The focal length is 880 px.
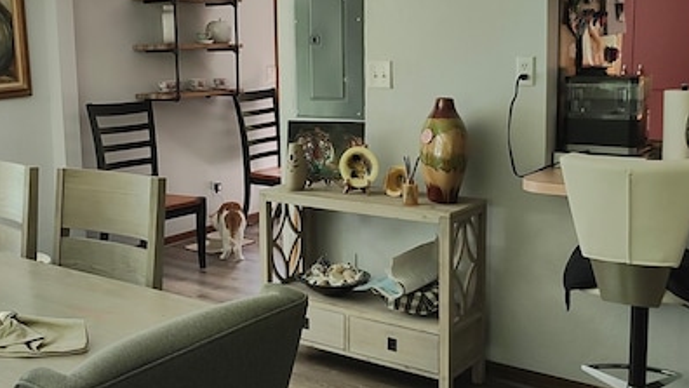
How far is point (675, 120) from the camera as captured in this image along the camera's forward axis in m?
3.04

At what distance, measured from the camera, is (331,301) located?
11.7 feet

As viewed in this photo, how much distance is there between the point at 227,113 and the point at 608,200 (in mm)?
3924

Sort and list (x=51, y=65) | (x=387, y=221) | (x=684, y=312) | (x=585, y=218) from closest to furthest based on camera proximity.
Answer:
(x=585, y=218), (x=684, y=312), (x=387, y=221), (x=51, y=65)

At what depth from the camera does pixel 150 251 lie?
2.34m

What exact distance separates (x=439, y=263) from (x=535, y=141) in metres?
0.58

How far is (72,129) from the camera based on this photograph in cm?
499

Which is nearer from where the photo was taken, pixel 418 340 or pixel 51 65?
pixel 418 340

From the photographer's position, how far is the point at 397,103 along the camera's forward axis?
3.64m

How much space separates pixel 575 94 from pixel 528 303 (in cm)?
82

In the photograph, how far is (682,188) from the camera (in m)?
2.48

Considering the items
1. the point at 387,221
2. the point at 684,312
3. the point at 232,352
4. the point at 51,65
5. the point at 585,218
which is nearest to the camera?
the point at 232,352

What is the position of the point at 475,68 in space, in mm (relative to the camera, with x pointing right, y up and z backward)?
(506, 485, -3415)

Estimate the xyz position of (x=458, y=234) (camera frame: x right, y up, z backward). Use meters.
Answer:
(0.43, -0.15, -3.35)

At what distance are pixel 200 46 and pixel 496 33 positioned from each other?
105 inches

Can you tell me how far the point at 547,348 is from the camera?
3.47 m

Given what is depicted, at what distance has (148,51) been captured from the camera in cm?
543

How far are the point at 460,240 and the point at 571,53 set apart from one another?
2.77 ft

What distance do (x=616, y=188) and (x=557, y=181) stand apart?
504 millimetres

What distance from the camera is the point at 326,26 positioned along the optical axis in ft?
12.3

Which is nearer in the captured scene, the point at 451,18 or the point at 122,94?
the point at 451,18

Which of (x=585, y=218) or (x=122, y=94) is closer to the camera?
(x=585, y=218)

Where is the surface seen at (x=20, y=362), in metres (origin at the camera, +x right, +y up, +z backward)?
(-0.62, -0.32, -1.66)
